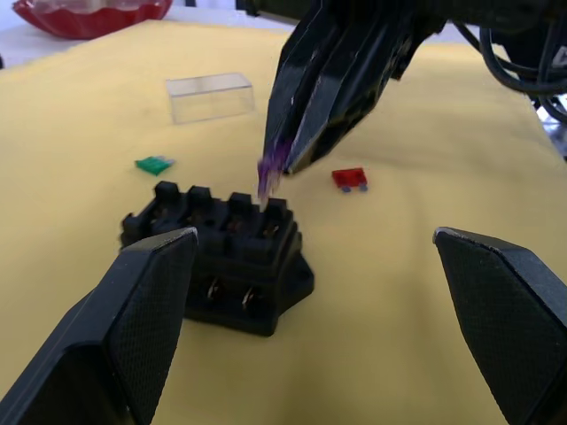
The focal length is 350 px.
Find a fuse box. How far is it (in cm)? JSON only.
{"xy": [220, 257], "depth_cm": 13.4}
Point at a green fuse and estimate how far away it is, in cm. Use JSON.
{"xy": [155, 166], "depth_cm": 23.3}
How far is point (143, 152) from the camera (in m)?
0.259
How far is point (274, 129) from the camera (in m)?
0.108
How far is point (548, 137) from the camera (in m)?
0.274
